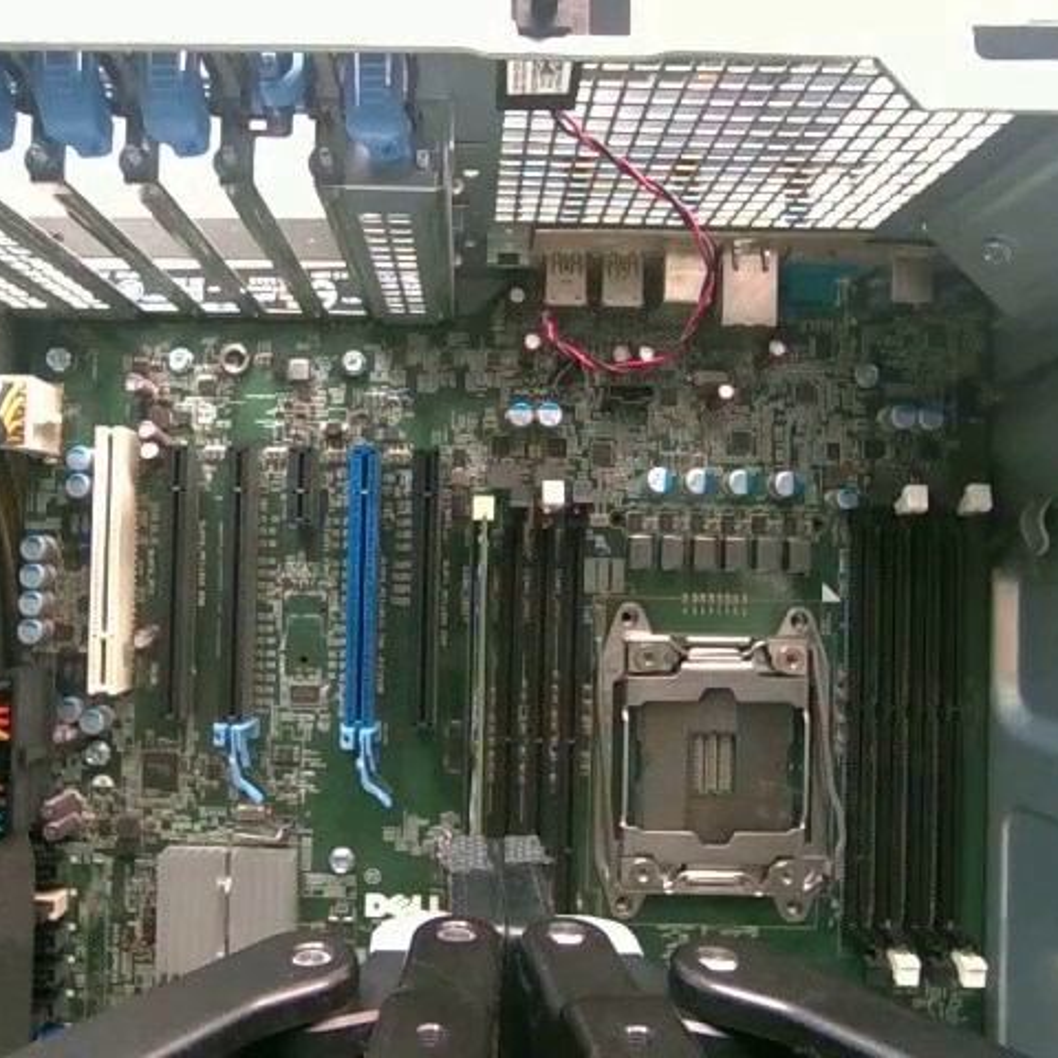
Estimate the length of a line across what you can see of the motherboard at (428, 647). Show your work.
Real size ≈ 31.9 cm
Opposite edges: (27, 645), (984, 650)
Apparent size = √((984 - 27)² + (650 - 645)²) = 957 px
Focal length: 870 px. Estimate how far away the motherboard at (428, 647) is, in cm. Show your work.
Distance = focal length × real size / apparent size = 870 × 31.9 / 957 = 29.0 cm
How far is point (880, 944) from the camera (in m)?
0.275
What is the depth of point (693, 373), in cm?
29.2
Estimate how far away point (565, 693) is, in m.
0.287
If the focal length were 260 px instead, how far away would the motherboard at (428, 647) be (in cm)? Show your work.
Distance = focal length × real size / apparent size = 260 × 31.9 / 957 = 8.7 cm
